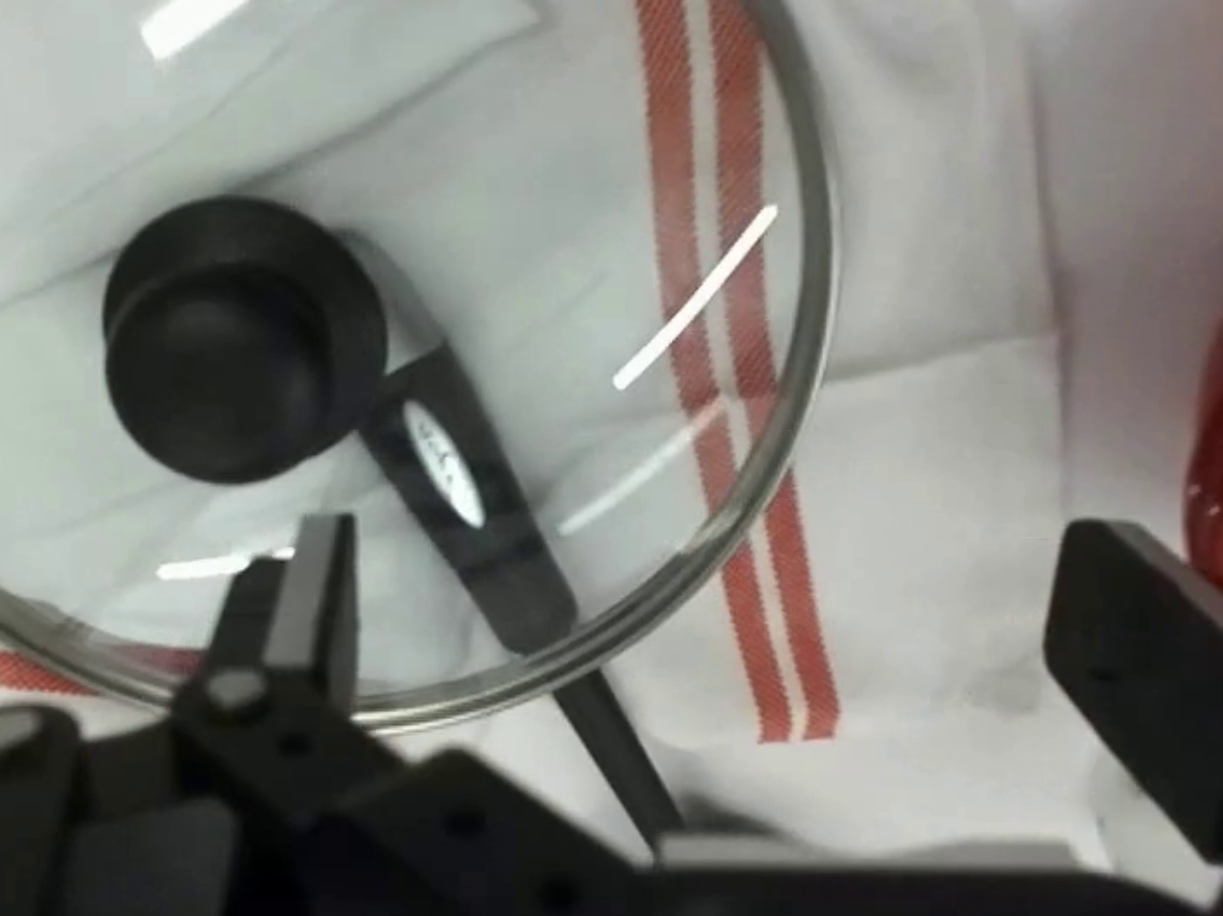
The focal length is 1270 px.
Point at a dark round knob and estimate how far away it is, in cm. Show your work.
Pixel: (246, 331)
Edges: (245, 199), (245, 482)
Size in pixels = 482 - 199 = 283 px
Real size ~ 5.7 cm
Depth = focal length * real size / size in pixels = 1270 * 5.7 / 283 = 25.6 cm
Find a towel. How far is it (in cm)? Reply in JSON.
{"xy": [570, 170], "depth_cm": 27.3}
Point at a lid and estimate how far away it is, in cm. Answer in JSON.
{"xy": [278, 153], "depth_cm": 25.6}
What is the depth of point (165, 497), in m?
0.320
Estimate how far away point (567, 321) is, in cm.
29.9
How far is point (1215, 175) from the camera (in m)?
0.285
